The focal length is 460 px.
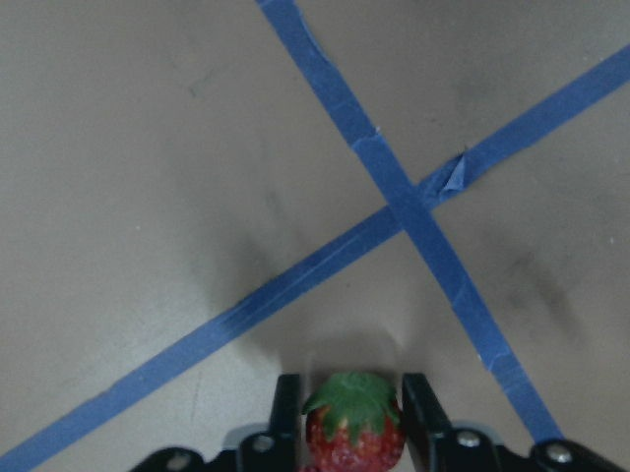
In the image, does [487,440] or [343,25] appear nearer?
[487,440]

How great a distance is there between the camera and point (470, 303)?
154mm

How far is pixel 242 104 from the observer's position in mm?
143

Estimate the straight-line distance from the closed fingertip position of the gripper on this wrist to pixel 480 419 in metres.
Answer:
0.046

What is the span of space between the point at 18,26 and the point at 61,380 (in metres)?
0.114

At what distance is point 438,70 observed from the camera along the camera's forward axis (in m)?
0.143

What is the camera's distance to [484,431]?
6.36 inches

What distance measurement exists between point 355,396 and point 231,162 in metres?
0.082

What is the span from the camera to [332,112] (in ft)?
0.472

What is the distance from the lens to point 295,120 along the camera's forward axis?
0.472 feet

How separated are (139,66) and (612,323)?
0.178 metres

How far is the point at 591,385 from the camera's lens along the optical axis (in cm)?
16.0

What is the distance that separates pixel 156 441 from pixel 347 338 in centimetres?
7.6

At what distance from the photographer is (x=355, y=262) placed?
0.496ft

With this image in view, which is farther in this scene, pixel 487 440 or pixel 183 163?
pixel 183 163

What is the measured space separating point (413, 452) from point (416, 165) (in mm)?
91

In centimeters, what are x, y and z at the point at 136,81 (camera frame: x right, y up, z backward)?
(-5.6, 4.9, -14.1)

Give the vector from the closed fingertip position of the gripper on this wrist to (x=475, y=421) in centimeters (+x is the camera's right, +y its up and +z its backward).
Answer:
(4.4, -0.7, 0.0)

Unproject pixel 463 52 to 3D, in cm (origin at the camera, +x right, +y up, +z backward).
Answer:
(4.6, 5.8, -14.2)

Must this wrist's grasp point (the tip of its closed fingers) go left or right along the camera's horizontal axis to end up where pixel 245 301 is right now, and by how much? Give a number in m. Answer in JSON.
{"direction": "left", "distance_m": 0.036}

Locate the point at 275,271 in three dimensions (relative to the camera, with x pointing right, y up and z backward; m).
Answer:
(-0.014, -0.011, -0.151)

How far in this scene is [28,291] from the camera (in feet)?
0.491

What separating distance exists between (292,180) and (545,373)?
11.0 centimetres

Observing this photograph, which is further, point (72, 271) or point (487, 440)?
point (72, 271)
